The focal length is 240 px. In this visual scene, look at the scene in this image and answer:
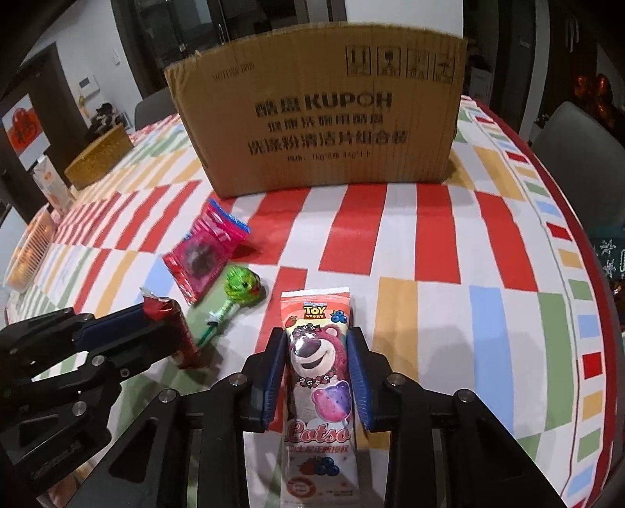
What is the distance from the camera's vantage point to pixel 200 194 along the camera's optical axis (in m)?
0.250

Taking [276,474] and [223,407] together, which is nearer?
[223,407]

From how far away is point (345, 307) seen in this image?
0.420ft

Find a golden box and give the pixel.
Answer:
(100, 156)

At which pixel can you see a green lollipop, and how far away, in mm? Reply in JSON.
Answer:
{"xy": [241, 289], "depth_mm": 146}

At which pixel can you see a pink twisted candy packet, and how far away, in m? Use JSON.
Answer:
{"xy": [205, 254], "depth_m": 0.171}

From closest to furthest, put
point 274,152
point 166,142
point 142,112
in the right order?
point 274,152
point 166,142
point 142,112

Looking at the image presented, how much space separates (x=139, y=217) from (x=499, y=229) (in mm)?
408

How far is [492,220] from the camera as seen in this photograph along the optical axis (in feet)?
0.581

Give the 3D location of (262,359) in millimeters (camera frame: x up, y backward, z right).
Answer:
(-37, -93, -22)

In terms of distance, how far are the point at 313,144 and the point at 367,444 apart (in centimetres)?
21.5

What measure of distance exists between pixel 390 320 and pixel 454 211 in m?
0.123

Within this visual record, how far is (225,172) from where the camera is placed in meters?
0.202

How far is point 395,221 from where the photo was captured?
7.38 inches

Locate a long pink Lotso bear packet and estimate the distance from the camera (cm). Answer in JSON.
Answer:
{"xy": [318, 375], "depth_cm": 10.5}

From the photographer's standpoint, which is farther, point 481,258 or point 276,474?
point 481,258

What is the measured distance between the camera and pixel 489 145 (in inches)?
9.93

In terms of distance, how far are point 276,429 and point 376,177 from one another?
21.6cm

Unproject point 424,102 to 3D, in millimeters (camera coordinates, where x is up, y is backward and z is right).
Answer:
(127, -138, 82)

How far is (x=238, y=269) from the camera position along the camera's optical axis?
152mm

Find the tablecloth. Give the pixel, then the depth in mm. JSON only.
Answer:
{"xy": [430, 242], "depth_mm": 172}

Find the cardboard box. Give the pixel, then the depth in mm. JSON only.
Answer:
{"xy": [316, 117], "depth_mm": 158}

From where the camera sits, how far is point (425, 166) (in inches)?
7.57
